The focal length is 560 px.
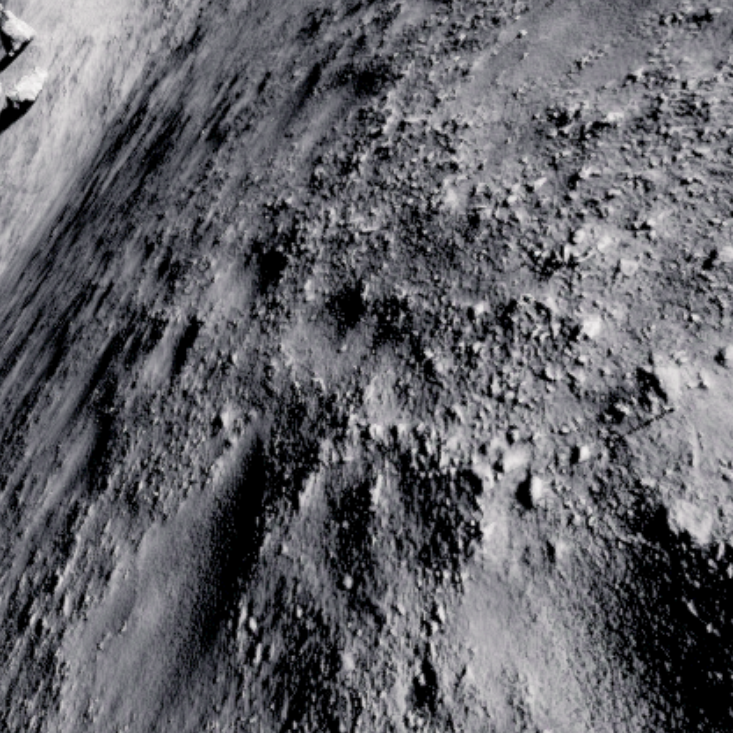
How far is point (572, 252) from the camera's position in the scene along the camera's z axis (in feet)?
7.98

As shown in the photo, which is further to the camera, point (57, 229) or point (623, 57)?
point (57, 229)

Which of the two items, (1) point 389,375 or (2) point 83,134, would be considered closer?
(1) point 389,375

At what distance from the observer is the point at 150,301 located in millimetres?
6199

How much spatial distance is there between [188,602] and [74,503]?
7.32 ft

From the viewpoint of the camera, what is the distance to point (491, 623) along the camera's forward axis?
68.4 inches

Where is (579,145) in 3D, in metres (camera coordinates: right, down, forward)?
(1.00, -1.05, 2.81)

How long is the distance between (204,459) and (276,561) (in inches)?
45.0

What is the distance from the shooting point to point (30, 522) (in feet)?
15.6

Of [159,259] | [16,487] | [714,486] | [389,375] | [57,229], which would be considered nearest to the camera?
[714,486]

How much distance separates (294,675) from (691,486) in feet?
4.86

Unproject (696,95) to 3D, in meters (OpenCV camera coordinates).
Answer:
(1.36, -1.12, 2.51)

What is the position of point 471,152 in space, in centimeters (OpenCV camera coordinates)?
(60, -125, 340)

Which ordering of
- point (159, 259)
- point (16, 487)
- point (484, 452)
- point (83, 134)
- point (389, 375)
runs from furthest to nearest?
point (83, 134)
point (159, 259)
point (16, 487)
point (389, 375)
point (484, 452)

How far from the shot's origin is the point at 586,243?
7.92 ft

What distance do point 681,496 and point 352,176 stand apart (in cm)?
340

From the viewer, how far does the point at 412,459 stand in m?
2.31

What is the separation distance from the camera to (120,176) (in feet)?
48.8

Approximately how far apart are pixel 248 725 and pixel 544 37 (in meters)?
4.02

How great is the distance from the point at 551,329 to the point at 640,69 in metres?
1.51

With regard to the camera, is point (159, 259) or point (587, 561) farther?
point (159, 259)

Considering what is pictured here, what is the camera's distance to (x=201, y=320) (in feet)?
15.6

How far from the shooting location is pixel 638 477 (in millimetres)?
1736
